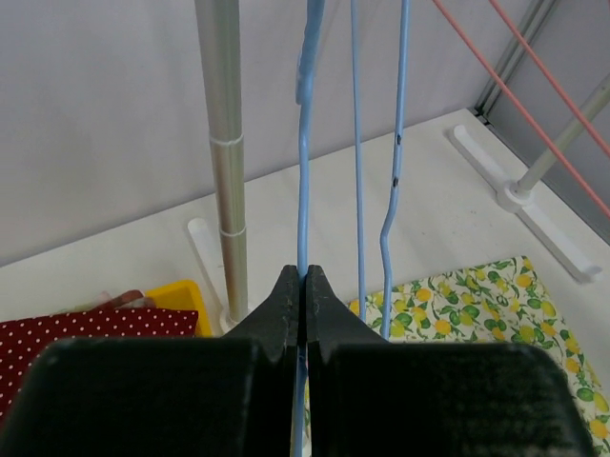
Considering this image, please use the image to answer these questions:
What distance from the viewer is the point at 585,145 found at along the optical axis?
2.223ft

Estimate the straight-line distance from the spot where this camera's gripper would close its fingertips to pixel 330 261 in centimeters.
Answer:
43.6

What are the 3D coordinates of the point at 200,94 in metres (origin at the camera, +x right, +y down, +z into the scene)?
(-0.138, -0.169, 0.486)

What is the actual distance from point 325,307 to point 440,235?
22.42 inches

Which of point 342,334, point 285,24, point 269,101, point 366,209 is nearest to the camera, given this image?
point 342,334

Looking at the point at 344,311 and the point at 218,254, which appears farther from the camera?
the point at 218,254

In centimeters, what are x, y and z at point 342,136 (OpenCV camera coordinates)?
(6.7, -16.4, 69.6)

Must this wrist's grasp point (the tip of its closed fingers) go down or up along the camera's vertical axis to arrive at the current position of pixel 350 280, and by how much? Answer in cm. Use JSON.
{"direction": "down", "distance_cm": 6.7}

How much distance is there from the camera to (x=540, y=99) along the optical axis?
0.72 metres

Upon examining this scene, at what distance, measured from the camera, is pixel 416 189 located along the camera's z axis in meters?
0.67

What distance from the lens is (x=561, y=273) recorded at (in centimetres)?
59.5

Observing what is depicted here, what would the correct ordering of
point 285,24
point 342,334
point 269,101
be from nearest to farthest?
point 342,334 → point 285,24 → point 269,101

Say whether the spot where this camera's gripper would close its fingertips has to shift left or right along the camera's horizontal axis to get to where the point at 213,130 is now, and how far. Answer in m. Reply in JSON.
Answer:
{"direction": "left", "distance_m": 0.054}

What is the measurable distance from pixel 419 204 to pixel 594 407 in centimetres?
37.6

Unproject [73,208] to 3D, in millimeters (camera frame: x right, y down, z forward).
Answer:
(-335, -22, 533)

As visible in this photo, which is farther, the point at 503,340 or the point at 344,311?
the point at 503,340

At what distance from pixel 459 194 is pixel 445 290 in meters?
0.20

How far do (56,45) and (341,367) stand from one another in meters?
0.46

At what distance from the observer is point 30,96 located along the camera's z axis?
15.39 inches

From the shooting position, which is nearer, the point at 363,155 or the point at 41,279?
the point at 41,279

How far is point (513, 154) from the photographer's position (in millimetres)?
739

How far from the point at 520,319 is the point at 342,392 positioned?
1.983ft

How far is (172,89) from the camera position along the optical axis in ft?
1.52

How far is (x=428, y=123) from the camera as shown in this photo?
2.534 feet

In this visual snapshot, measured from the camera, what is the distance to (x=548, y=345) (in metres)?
0.52

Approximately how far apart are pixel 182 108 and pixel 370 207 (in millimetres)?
337

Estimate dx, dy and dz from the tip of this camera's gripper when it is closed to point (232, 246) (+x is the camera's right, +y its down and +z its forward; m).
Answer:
(-0.063, 0.001, 0.177)
